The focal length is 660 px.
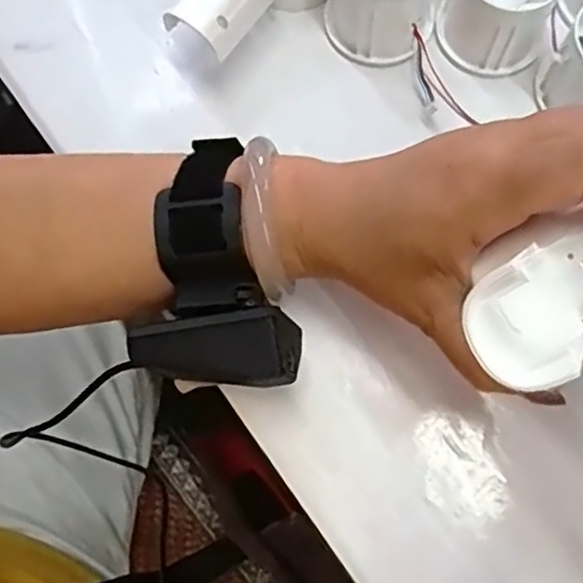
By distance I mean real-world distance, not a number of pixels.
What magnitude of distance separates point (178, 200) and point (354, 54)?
0.14 meters

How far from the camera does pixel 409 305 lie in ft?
0.80

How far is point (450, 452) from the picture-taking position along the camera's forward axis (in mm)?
301

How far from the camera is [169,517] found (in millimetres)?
545

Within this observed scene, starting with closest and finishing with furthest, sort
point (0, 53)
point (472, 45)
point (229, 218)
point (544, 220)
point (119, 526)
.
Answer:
point (544, 220) < point (229, 218) < point (472, 45) < point (0, 53) < point (119, 526)

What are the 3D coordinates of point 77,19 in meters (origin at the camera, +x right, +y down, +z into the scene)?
(-0.117, -0.150, 0.365)

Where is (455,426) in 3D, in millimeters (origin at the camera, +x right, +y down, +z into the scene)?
(76, 62, 304)

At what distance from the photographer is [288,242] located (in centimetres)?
25.9

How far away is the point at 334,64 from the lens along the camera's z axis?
347 millimetres

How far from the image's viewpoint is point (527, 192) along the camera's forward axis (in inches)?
8.00

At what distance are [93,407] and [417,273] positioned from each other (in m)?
0.35

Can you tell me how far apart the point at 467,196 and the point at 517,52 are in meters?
0.17

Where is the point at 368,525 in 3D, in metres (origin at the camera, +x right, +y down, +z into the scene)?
(0.035, 0.104, 0.298)

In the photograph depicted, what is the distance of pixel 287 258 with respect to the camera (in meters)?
0.26

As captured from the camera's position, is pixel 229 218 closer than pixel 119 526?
Yes

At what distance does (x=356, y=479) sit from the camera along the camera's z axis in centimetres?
30.1

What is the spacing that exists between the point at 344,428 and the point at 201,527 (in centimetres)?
28.5

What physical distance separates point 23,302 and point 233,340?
9.5 cm

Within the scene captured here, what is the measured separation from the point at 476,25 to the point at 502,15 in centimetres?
1.6

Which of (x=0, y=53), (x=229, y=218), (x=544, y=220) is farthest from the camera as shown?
(x=0, y=53)

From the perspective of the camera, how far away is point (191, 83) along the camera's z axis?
1.183 feet

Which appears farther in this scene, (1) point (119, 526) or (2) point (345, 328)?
(1) point (119, 526)
